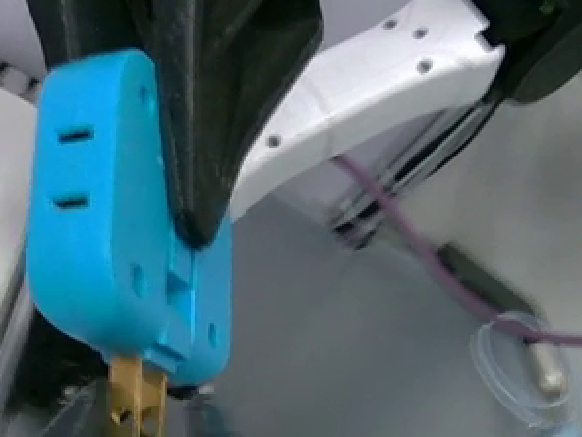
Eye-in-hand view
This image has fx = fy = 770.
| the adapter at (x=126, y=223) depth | 13 centimeters |
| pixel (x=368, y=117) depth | 46 centimeters |
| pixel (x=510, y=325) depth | 89 centimeters |
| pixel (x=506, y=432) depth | 76 centimeters |
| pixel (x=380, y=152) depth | 77 centimeters |
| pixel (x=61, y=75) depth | 14 centimeters |
